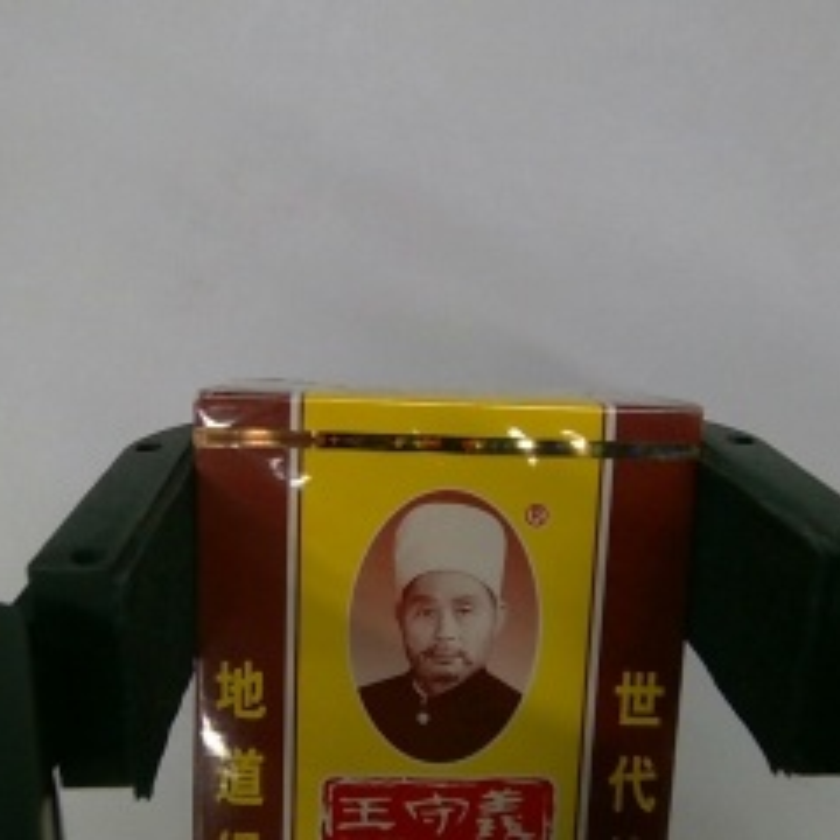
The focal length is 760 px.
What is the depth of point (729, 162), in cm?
16.6
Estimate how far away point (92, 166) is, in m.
0.178
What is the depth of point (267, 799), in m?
0.088
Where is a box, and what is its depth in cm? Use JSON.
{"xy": [442, 533], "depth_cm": 8.6}
